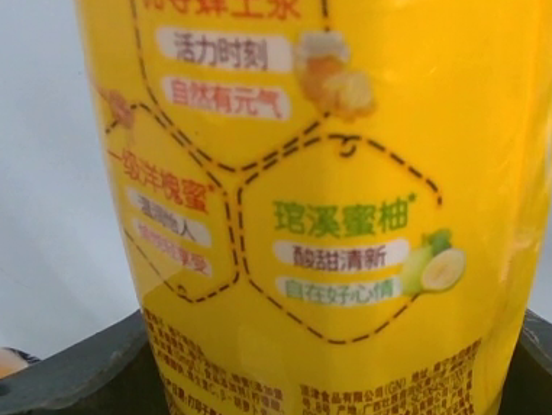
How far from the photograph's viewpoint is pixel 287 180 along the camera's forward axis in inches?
2.37

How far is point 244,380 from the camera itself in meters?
0.078

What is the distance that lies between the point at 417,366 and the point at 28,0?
561mm

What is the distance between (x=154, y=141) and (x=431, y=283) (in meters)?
0.037

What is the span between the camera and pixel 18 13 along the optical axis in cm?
53.4

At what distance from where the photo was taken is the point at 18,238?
0.452m

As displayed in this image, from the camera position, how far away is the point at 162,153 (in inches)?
2.59

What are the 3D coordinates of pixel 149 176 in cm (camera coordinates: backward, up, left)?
(-6.9, 0.4, 1.5)

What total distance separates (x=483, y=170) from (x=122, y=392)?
6.3 centimetres

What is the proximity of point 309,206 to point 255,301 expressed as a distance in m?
0.015

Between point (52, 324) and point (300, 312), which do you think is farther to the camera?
point (52, 324)

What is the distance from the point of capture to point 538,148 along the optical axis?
0.069 metres

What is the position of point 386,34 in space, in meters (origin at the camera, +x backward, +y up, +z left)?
(-0.053, 0.016, -0.010)

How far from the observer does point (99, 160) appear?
0.467 metres

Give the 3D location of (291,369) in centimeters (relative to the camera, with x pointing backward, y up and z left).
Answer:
(-7.3, -2.1, -0.2)

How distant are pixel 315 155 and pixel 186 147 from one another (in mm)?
15

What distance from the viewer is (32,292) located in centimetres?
43.4

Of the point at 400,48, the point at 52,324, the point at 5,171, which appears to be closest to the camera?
the point at 400,48

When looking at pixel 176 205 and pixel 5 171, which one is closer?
pixel 176 205

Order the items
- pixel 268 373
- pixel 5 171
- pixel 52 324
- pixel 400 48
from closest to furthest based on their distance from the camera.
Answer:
1. pixel 400 48
2. pixel 268 373
3. pixel 52 324
4. pixel 5 171

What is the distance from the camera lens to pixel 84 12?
0.066m

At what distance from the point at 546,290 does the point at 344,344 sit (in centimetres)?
36.3
